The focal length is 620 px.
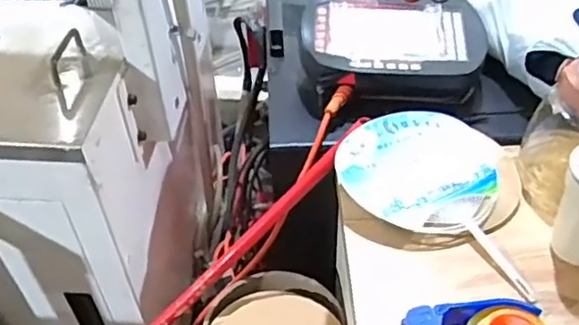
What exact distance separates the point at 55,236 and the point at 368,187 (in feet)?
1.368

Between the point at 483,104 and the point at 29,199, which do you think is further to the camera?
the point at 483,104

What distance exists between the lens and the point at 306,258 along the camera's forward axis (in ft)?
3.842

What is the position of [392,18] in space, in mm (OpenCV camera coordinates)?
(165, -228, 975)

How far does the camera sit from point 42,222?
820 mm

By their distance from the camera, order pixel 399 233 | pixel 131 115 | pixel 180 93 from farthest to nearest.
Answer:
pixel 180 93, pixel 131 115, pixel 399 233

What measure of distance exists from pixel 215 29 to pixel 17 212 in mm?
1478

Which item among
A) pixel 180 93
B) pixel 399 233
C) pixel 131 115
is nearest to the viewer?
pixel 399 233

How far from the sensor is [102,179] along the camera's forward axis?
2.566ft

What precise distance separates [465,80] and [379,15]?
188mm

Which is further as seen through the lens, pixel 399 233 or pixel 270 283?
pixel 270 283

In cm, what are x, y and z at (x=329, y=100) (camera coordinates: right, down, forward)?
(6.1, -9.2, 91.7)

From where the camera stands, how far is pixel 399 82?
897mm

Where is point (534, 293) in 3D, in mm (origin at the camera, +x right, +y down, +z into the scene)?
(290, 154, 702)

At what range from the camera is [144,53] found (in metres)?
0.813

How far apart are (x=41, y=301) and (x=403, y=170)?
577 mm

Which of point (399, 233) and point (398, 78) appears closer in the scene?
point (399, 233)

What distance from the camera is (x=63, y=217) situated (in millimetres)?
813

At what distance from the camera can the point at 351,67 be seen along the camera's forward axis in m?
0.896

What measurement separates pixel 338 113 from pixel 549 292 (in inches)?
15.28

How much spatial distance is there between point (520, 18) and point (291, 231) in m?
0.576

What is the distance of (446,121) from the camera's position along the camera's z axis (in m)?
0.882

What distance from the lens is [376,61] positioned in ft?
2.988
